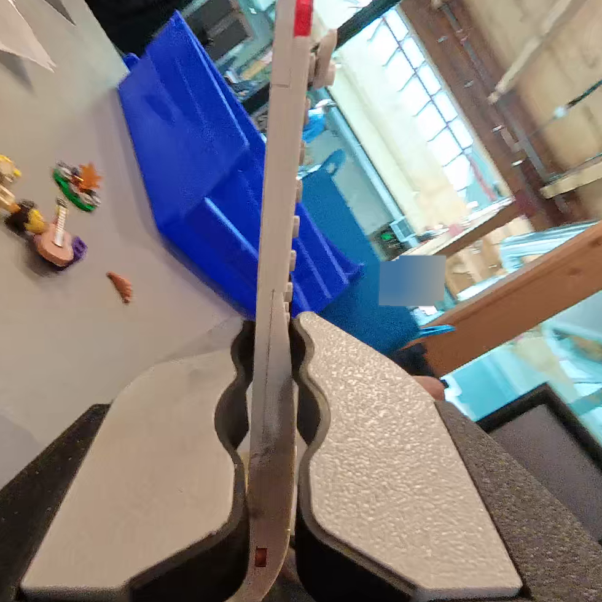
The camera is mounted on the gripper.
(1) Let me know the depth of the flat white toy-brick panel at (280, 228). (Unit: mm)
Solution: 107 mm
(2) The flat white toy-brick panel at (280, 228) is how far from the point at (204, 342) in mm?
Solution: 31 mm
(3) Depth of the tiny guitar at (53, 245) from the viewer in mm?
Solution: 228 mm
(4) Along the viewing direction, how far away is the blue plastic bin at (195, 165) in mm?
Solution: 421 mm
(5) Is the small red brick at (303, 2) less than 40 mm away from where the picture was taken? True or false?
Solution: False
(6) Is it the point at (392, 585) or the point at (541, 61) that's farther from the camera?
Solution: The point at (541, 61)
(7) Which sits closer to the camera, the point at (204, 342) or the point at (185, 280), in this frame?
Solution: The point at (204, 342)
